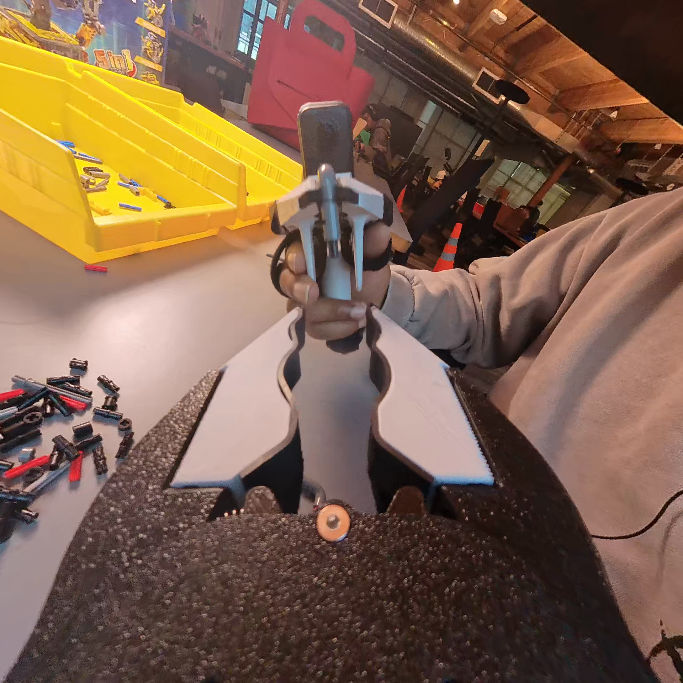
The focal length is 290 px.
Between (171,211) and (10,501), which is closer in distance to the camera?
(10,501)

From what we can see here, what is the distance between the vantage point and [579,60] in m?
4.228

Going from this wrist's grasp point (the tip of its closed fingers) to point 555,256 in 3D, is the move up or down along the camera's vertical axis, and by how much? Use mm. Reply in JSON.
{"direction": "up", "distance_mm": 79}

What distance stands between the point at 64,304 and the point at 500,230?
3952 millimetres

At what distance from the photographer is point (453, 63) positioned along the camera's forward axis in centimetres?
491.9

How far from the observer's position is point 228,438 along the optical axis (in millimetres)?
72

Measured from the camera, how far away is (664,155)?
460.9 cm

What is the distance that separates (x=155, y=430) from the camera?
7.4cm

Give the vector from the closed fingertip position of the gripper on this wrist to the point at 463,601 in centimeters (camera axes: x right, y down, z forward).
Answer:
(1.8, 5.4, -11.0)

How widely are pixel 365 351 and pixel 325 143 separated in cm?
22.7

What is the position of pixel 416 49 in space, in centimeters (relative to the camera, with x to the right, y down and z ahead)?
(129.0, -503.5, 493.7)

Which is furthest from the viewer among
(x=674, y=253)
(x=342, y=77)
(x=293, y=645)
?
(x=342, y=77)

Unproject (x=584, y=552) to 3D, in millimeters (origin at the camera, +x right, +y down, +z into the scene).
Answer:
(44, 38, 52)

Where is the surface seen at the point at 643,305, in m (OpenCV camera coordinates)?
(0.255, -0.031, 0.242)

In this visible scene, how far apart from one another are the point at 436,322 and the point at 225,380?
0.299 metres

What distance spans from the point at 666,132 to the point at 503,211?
10.680 ft

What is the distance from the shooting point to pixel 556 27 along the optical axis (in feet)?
9.205

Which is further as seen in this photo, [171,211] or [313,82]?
[313,82]

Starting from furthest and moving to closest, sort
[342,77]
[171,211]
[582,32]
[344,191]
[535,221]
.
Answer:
[535,221] > [582,32] > [342,77] > [171,211] > [344,191]

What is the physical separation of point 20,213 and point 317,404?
1.069ft

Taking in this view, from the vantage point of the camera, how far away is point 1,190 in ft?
0.839

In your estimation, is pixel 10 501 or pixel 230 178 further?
pixel 230 178

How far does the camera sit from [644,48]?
272.5 centimetres

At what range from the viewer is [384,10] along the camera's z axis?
4787mm

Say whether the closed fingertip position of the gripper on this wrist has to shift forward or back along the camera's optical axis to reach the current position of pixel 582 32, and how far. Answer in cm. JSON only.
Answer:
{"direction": "forward", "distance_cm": 262.7}

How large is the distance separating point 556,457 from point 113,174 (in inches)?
25.08

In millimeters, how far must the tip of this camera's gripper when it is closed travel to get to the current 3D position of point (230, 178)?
350
